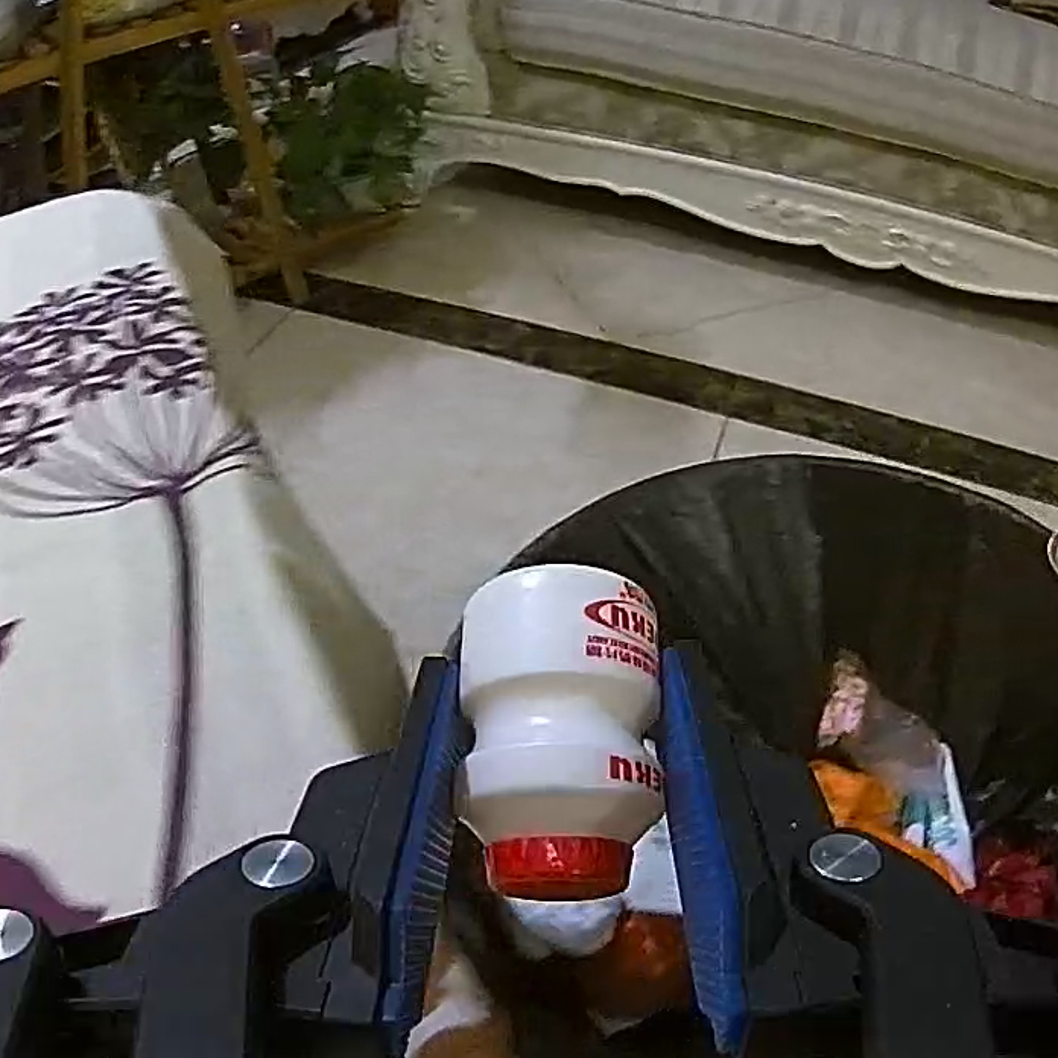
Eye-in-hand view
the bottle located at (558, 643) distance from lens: 11.2 centimetres.
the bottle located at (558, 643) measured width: 2.1 centimetres.
